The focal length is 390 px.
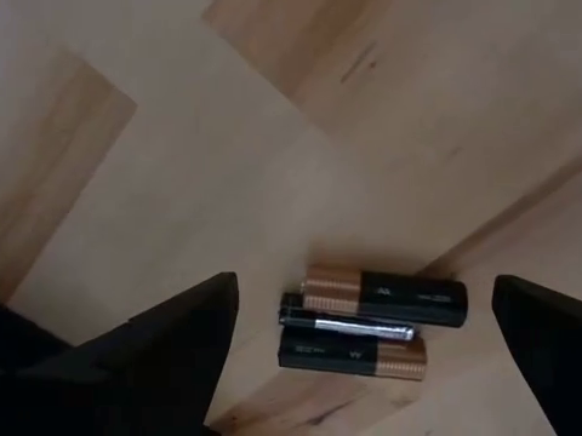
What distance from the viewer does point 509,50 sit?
0.089 meters

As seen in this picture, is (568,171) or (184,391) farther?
(568,171)

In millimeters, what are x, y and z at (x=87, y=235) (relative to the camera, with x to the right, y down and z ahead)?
(-65, 6, 132)

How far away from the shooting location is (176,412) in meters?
0.075

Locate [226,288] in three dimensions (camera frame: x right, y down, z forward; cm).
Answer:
(-1.6, 1.7, 9.8)

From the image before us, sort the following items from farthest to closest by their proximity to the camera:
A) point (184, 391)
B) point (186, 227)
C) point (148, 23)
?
point (186, 227)
point (148, 23)
point (184, 391)

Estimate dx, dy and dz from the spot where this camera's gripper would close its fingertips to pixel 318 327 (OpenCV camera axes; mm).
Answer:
(-12, 15, 17)

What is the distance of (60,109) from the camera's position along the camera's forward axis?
113 mm

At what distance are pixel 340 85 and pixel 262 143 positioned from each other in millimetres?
26

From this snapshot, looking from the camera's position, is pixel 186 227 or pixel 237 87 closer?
pixel 237 87

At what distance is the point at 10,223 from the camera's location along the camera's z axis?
134 mm

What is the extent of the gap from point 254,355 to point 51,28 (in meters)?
0.117

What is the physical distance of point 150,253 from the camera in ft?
0.433

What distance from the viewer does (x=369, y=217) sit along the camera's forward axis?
11.4cm

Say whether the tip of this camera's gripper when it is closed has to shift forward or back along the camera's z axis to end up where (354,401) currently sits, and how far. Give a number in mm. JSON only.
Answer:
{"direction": "forward", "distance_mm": 45}

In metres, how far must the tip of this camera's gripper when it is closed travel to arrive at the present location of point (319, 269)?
0.020

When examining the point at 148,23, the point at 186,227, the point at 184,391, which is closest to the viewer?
the point at 184,391

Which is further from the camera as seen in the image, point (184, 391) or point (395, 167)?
point (395, 167)

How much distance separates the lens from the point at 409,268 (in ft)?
0.396

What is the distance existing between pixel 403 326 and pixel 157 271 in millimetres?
83

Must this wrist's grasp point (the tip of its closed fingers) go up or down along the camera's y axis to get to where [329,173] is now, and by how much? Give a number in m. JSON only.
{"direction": "up", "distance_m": 0.032}

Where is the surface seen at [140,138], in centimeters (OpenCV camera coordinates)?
(-4.2, -2.2, 11.3)

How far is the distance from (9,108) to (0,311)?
0.255ft

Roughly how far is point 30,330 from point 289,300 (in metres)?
0.100

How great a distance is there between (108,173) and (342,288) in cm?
7.7

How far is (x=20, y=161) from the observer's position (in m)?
0.122

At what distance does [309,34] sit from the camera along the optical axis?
0.094m
